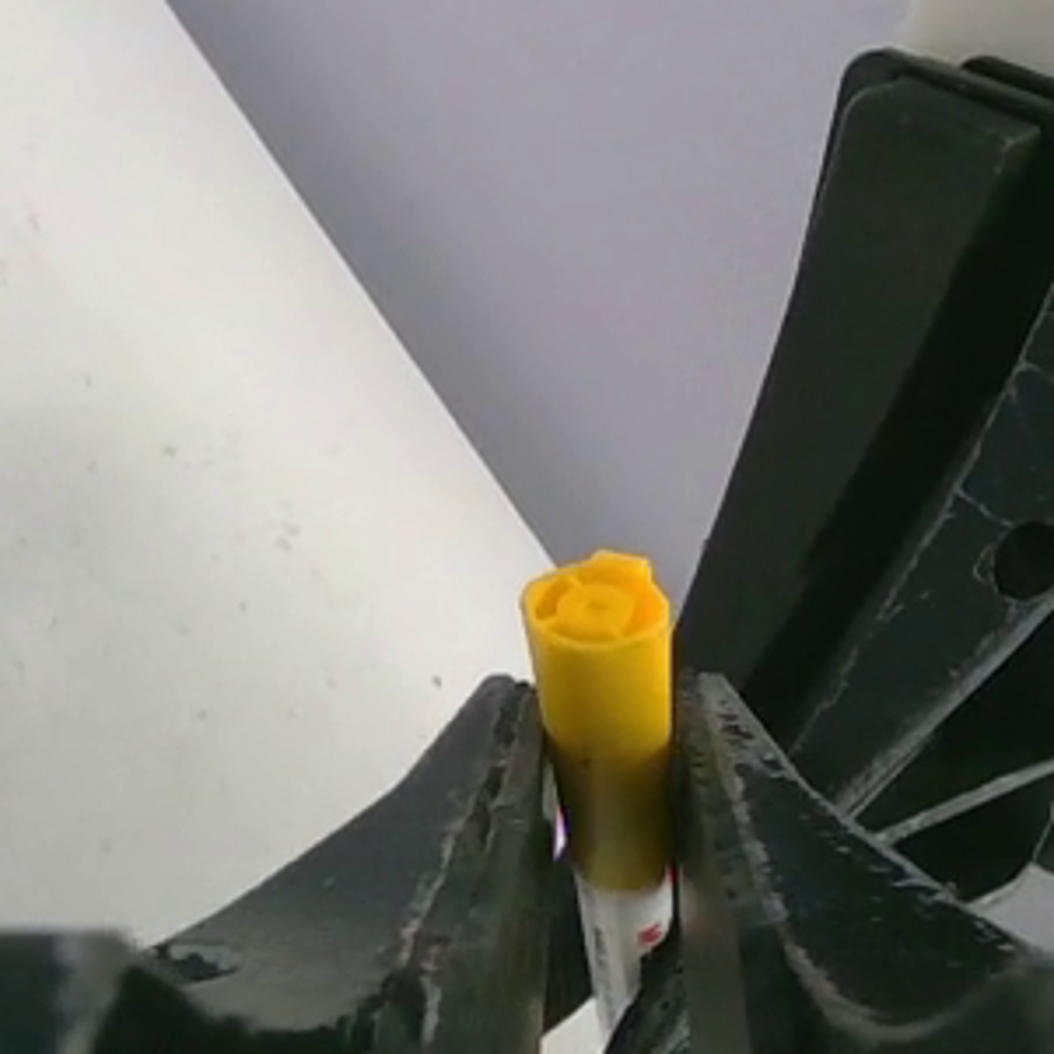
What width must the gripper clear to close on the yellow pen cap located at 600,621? Looks like 11 millimetres.
